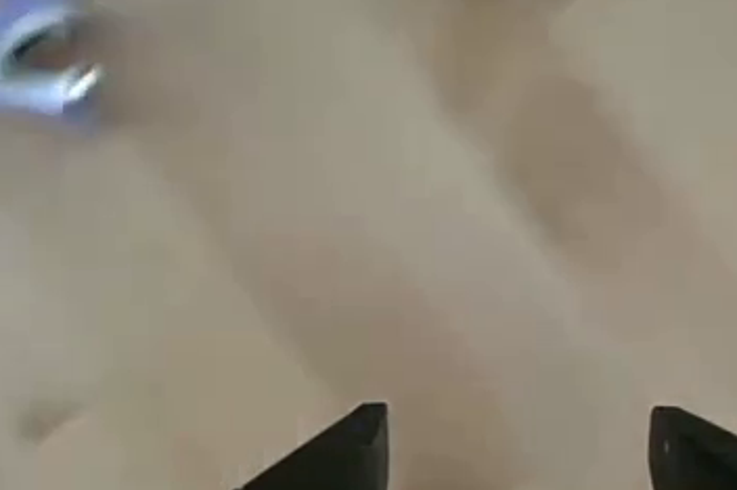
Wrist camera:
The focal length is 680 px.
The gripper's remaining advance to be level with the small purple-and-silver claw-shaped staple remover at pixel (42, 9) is 0.14 m.
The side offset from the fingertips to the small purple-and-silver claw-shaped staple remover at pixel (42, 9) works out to 0.15 m left.
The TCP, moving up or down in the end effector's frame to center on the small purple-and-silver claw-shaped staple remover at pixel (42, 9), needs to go 0.07 m up.
